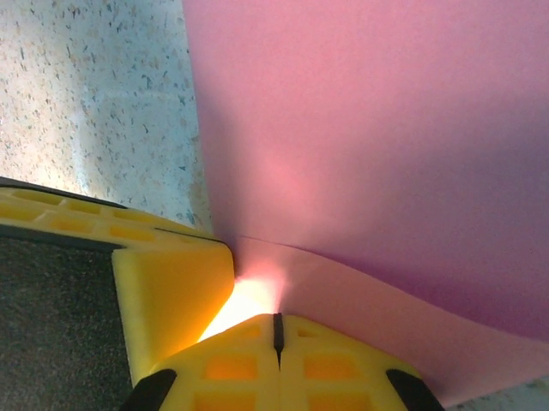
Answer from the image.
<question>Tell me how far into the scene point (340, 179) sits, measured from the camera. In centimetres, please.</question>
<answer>7.2 centimetres</answer>
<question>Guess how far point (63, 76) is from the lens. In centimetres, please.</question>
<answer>14.2 centimetres</answer>
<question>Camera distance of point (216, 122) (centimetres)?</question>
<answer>9.2 centimetres</answer>
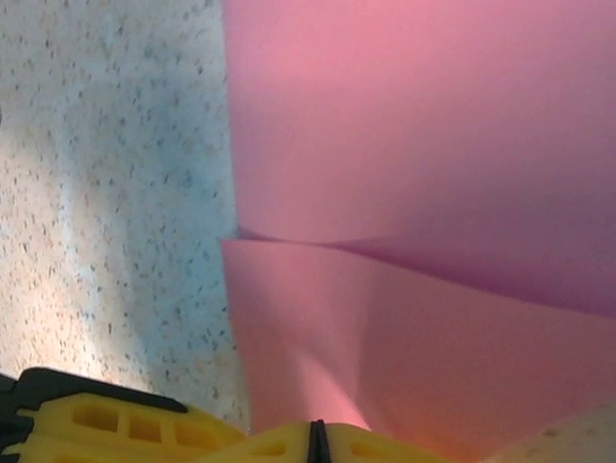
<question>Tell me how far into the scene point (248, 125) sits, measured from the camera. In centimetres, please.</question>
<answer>11.4 centimetres</answer>
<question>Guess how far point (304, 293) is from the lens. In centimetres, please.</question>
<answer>11.1 centimetres</answer>
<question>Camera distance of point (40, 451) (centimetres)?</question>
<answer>9.4 centimetres</answer>
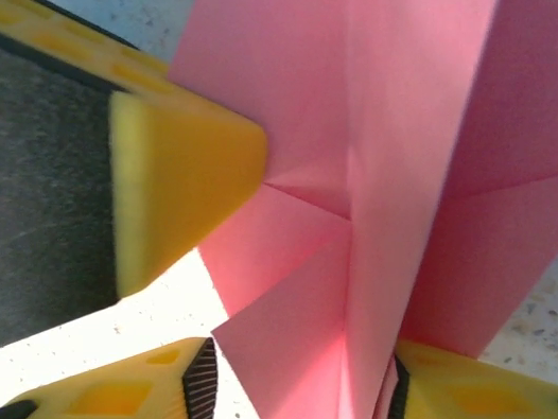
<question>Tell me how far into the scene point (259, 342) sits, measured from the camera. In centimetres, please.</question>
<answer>9.7 centimetres</answer>
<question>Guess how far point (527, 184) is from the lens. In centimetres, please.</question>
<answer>8.3 centimetres</answer>
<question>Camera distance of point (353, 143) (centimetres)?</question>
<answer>8.9 centimetres</answer>
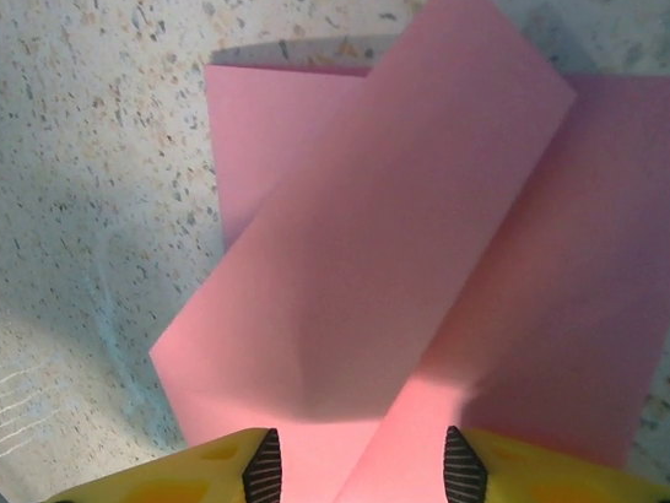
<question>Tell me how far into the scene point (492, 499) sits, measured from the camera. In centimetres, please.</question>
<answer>6.2 centimetres</answer>
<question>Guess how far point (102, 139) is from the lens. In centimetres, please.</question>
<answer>14.4 centimetres</answer>
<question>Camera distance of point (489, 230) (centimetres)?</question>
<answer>7.3 centimetres</answer>
